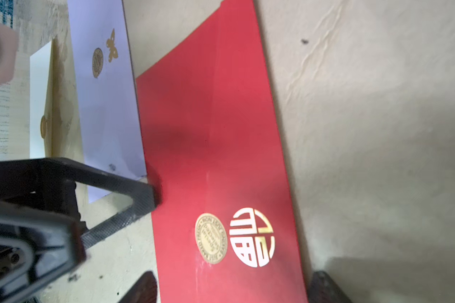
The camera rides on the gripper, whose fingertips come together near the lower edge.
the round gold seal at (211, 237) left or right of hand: left
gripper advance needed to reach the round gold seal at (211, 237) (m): 0.038
